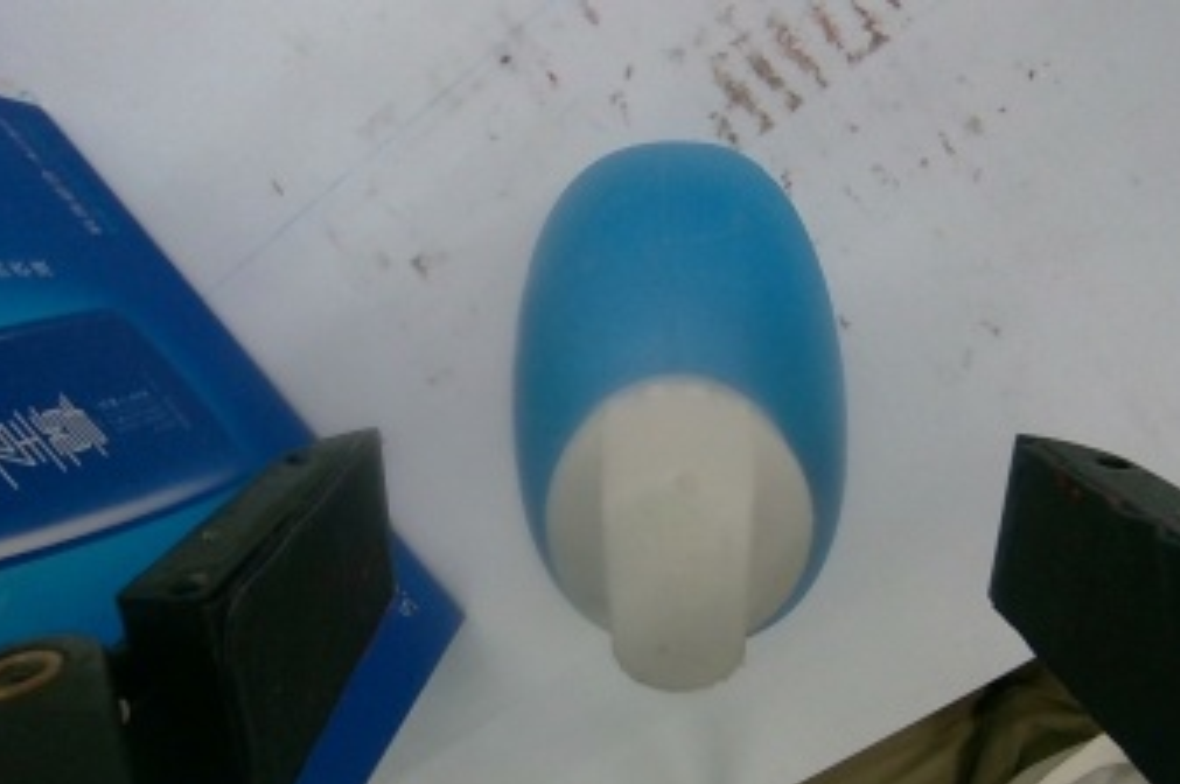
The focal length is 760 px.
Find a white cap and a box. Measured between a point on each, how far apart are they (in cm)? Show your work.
White cap: pixel (681, 498), depth ≈ 8.3 cm
Box: pixel (82, 414), depth ≈ 19.9 cm
Offset across the image ≈ 14.8 cm
Depth offset = 19.9 - 8.3 = 11.6 cm
Distance = √(offset across the image² + depth offset²) = √(14.8² + 11.6²) = 18.8 cm
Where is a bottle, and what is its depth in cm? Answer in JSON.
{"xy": [681, 407], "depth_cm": 8.9}
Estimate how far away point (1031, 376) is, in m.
0.268
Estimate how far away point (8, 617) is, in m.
0.153
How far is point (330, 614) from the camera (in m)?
0.086
